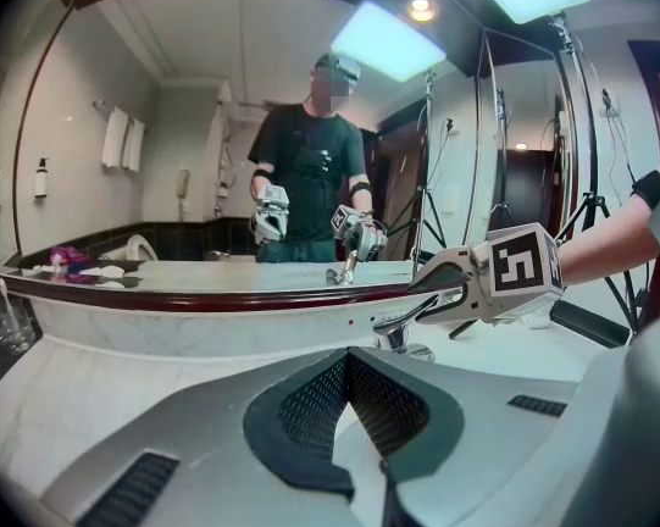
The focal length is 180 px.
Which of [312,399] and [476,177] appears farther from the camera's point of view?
[476,177]

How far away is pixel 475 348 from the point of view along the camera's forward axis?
0.352 metres

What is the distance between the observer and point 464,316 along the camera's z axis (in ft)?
0.633

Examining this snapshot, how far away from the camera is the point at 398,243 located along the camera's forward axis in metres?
1.318

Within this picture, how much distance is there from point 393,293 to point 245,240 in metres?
2.032

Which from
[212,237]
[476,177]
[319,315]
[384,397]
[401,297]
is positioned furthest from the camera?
[212,237]

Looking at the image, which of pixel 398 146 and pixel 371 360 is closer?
pixel 371 360

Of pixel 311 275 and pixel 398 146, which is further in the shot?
pixel 398 146

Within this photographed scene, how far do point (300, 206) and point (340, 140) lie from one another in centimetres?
37.5

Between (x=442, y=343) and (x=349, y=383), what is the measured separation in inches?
15.94

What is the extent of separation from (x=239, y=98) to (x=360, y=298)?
6.897ft

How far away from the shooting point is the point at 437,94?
801 mm

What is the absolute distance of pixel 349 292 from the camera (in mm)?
342

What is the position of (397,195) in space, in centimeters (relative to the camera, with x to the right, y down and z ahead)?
(63.6, -64.8, 161.7)

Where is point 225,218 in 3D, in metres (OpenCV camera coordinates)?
(-1.174, -0.484, 1.893)

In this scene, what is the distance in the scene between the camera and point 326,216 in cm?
87.3

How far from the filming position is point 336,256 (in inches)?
39.84

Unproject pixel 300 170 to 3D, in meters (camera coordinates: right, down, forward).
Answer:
(-0.136, -0.416, 0.765)

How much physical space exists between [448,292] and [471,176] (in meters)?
0.723

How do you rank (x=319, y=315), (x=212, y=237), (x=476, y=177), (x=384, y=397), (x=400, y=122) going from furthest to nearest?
(x=212, y=237), (x=400, y=122), (x=476, y=177), (x=319, y=315), (x=384, y=397)

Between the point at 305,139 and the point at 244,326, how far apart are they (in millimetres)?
788

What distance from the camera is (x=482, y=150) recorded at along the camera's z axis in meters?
0.656

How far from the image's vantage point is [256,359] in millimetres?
310
